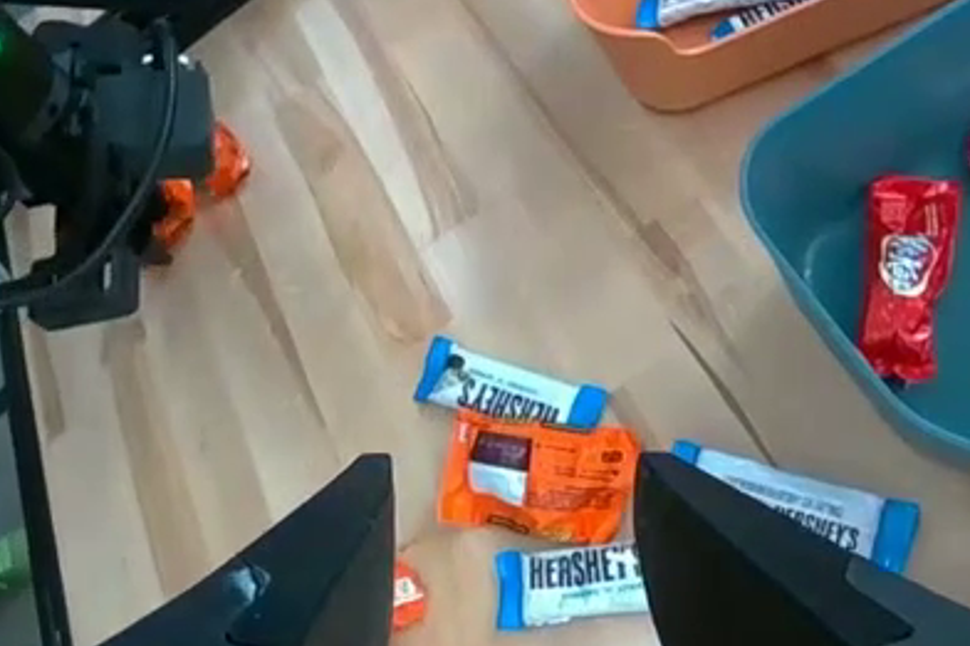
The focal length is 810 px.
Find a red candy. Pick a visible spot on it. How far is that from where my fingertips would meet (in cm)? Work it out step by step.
Where the fingertips would meet: pixel (536, 497), depth ~ 10.9 cm
Red candy: pixel (916, 204), depth ~ 32.3 cm
Forward = object depth - fingertip depth = 32.3 - 10.9 = 21.4 cm
Right of the fingertips ~ 17.5 cm
Down from the fingertips ~ -8.2 cm
Distance = sqrt(forward**2 + right**2 + down**2) = sqrt(21.4**2 + 17.5**2 + (-8.2)**2) = 28.8 cm
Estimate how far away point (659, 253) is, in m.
0.381
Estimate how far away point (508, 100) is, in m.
0.451
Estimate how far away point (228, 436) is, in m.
0.448
